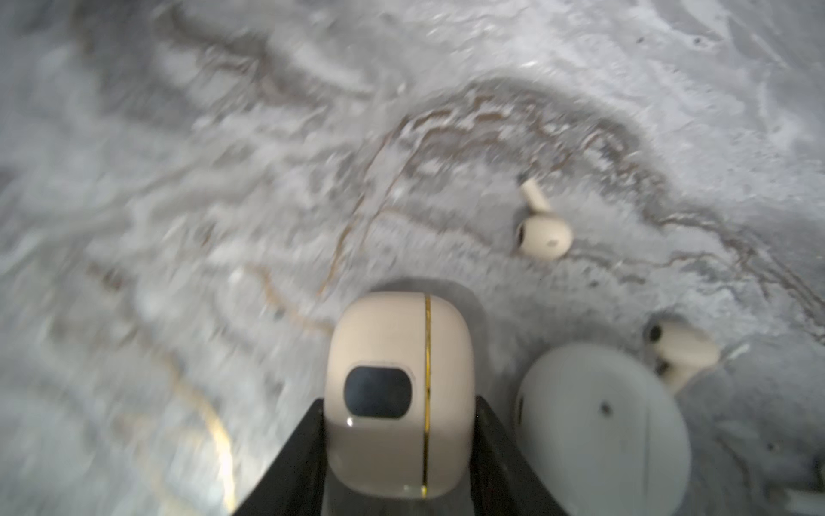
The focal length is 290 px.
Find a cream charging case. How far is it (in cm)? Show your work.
Position in the image: (399, 394)
Edges: (324, 393), (474, 396)
Span in pixels = √((474 - 324)² + (396 - 393)²) = 150 px
Real span ≈ 4.2 cm
Distance from the camera = focal length × real span / span in pixels = 290 × 4.2 / 150 = 8.1 cm
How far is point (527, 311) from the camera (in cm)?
10.9
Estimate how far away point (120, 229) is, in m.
0.109
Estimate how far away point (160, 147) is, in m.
0.117
